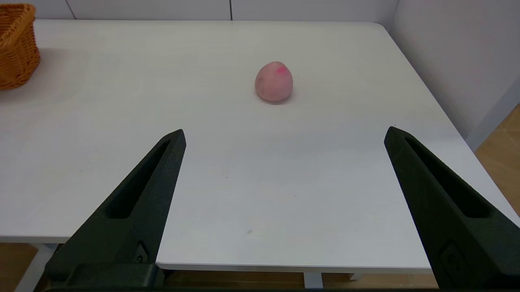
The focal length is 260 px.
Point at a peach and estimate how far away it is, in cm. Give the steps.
Pixel: (273, 81)
Edges: (274, 61), (274, 103)
Span in pixels = 103 - 61 = 42 px
Actual span ~ 6.5 cm
Distance = focal length * actual span / span in pixels = 260 * 6.5 / 42 = 40.2 cm
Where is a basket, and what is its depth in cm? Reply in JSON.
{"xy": [16, 45], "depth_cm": 43.3}
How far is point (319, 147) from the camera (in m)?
0.339
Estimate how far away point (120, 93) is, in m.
0.436
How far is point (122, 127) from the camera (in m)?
0.377
